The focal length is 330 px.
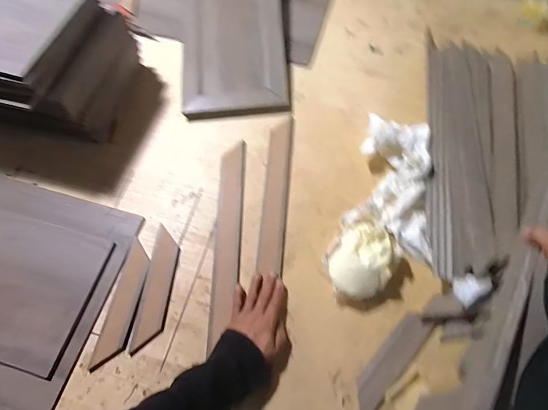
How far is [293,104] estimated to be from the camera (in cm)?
73.4

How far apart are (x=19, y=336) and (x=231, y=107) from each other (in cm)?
56.5

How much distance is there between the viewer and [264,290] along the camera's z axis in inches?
22.22

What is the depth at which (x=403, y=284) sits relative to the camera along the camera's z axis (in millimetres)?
592

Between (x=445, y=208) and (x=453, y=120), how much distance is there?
0.678 feet

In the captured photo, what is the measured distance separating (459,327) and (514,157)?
0.339 meters

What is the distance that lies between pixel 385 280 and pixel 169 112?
0.550 meters

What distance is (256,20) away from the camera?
0.752 meters

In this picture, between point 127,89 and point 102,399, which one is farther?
point 127,89

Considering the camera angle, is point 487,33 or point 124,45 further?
point 487,33

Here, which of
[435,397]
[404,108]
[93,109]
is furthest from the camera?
[404,108]

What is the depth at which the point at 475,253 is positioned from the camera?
0.534 meters

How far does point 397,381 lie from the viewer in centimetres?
52.4

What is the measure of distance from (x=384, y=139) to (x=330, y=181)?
13.0 centimetres

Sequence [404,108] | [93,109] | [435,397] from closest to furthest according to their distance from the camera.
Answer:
[435,397]
[93,109]
[404,108]

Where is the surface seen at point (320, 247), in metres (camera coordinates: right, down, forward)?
(0.086, 0.078, 0.611)

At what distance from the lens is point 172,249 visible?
1.996 ft

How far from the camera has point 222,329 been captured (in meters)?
0.551

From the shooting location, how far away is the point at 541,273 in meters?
0.397

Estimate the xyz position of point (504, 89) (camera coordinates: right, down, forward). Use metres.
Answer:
(0.491, -0.246, 0.702)

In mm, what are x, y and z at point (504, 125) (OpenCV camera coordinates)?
(465, -159, 665)

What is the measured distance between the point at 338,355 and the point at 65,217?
1.781 feet

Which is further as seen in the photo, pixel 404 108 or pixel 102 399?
pixel 404 108
